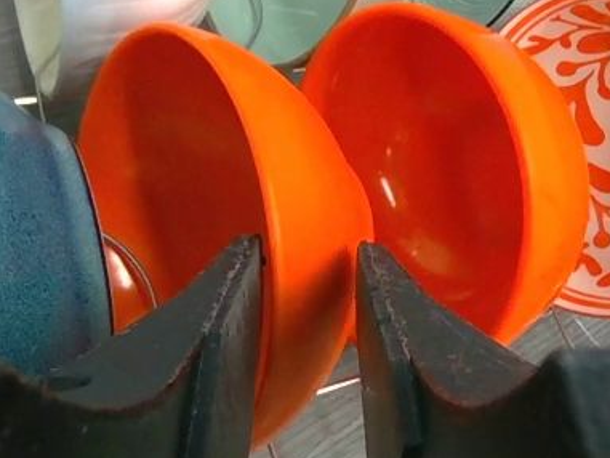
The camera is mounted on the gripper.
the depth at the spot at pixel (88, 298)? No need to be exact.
Looks like 0.13 meters.
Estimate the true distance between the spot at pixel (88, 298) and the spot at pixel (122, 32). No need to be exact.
Roughly 0.09 meters.
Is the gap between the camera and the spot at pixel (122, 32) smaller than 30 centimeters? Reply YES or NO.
YES
